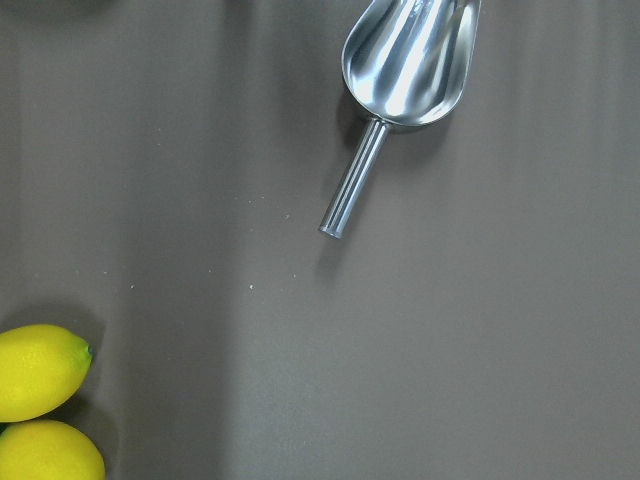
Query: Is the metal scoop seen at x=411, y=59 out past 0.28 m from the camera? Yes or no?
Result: yes
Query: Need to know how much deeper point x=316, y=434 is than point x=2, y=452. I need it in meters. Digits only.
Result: 0.067
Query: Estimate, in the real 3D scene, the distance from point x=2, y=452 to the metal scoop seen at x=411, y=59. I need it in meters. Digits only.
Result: 0.425
